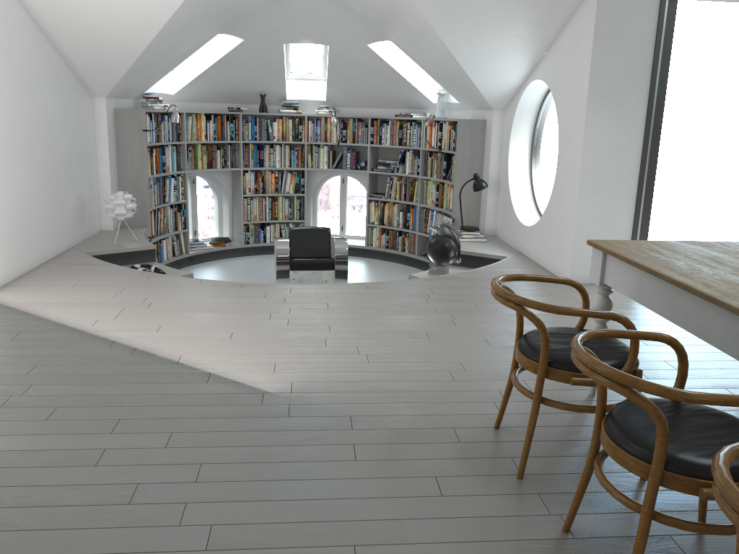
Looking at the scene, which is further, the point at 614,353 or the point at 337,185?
the point at 337,185

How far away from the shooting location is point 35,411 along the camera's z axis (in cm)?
293

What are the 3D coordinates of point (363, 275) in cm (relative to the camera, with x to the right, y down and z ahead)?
(-8, 24, 841)

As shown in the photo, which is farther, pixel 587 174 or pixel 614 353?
pixel 587 174

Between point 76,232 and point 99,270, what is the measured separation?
4.13 feet

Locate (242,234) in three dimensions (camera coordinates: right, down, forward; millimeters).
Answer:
(-1839, -343, 9234)

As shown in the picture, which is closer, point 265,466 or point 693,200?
point 265,466

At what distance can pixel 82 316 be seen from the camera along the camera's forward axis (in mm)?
4280

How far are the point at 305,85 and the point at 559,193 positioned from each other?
4814mm

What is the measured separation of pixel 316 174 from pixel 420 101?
1.99 meters

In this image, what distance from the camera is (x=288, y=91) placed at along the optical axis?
9290 millimetres

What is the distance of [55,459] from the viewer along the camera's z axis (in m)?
2.54

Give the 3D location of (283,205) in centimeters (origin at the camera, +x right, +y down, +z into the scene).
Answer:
(-126, -77, 946)

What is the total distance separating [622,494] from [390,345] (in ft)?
7.04

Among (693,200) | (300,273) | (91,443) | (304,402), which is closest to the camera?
(91,443)

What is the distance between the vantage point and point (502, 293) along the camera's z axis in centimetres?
246

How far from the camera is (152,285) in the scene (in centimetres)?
509

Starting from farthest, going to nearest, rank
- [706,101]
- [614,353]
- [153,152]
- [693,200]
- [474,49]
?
[706,101]
[693,200]
[153,152]
[474,49]
[614,353]

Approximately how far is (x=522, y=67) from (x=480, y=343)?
352 cm

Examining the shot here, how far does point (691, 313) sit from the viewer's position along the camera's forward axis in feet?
7.84

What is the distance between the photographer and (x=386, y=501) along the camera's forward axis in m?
2.33

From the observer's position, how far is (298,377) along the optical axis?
340 centimetres

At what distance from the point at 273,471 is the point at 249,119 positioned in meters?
7.30
